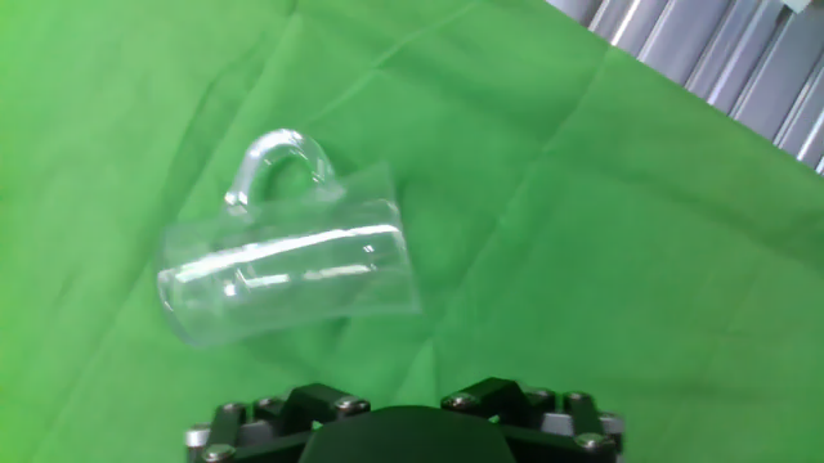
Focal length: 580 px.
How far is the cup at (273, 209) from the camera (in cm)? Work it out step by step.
Real span ~ 11.7 cm
Opposite edges: (262, 138), (292, 324)
Span in pixels = sqrt((292 - 262)**2 + (324 - 138)**2) = 188 px
Depth = focal length * real span / span in pixels = 580 * 11.7 / 188 = 36.1 cm
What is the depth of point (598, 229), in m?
0.389
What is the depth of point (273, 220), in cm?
35.3
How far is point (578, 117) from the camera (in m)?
0.377
